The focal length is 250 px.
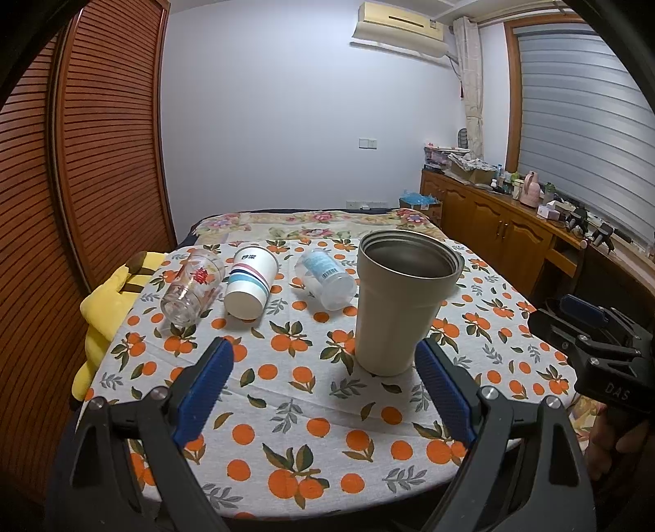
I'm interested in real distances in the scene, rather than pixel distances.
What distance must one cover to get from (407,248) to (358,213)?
138.0 cm

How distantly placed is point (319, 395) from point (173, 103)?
2.467m

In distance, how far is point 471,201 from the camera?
5.262 feet

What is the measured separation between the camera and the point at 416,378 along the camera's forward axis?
9.59 inches

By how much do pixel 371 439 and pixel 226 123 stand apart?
2307mm

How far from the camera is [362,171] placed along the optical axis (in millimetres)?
2194

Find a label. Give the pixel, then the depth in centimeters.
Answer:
[325,278], 31.9 centimeters

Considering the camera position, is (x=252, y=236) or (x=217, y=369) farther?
(x=252, y=236)

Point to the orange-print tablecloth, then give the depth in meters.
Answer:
(310, 392), 0.228 meters

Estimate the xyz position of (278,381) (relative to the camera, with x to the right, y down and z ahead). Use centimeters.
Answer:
(-4.8, 11.2, 23.7)

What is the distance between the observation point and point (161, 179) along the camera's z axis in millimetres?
1036

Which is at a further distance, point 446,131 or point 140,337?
point 446,131

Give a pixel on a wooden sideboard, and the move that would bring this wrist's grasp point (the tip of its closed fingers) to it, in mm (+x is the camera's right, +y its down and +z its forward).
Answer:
(503, 236), offset (1155, -264, 1195)

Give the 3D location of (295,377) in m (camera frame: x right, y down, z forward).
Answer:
(-0.031, 0.109, 0.242)

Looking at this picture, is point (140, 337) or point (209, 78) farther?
point (209, 78)

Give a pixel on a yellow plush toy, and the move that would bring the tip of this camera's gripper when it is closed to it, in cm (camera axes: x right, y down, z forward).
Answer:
(111, 294), offset (-48.8, 1.7, 28.6)

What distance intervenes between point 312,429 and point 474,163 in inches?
83.83

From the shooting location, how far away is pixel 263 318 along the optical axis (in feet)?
1.040

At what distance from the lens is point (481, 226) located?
1531 millimetres

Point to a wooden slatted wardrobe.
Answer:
(81, 163)

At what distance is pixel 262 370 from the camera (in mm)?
246

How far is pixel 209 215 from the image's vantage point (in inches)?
85.00

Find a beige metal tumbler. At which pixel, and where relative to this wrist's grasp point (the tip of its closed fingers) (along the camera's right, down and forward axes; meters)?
(398,302), offset (0.055, -0.012, 0.053)
